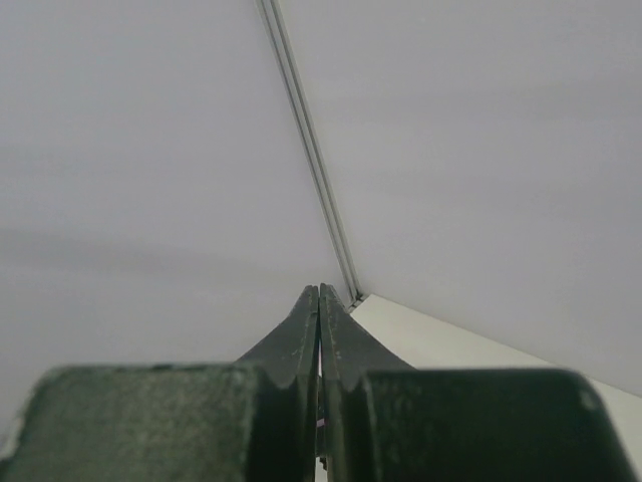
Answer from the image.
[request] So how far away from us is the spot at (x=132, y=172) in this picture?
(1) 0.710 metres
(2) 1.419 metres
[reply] 1
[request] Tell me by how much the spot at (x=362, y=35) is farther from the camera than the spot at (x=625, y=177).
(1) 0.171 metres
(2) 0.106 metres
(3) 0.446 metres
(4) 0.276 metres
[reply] 1
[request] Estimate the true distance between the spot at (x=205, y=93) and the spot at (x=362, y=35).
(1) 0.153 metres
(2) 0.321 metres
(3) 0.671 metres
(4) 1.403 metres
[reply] 2
